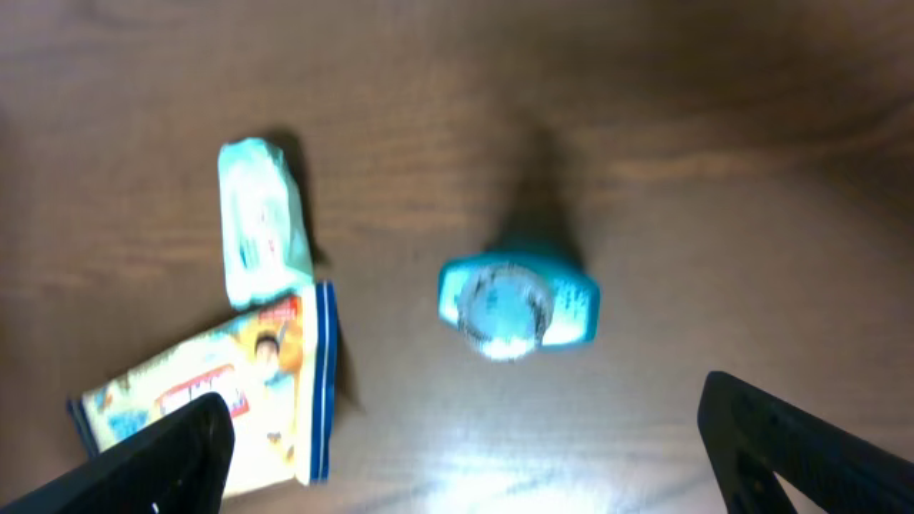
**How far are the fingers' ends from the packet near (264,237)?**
Around 27.1 cm

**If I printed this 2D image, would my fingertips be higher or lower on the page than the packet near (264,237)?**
Lower

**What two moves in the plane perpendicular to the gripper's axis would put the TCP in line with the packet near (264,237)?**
13.4 cm left, then 5.3 cm down

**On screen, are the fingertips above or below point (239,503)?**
Above

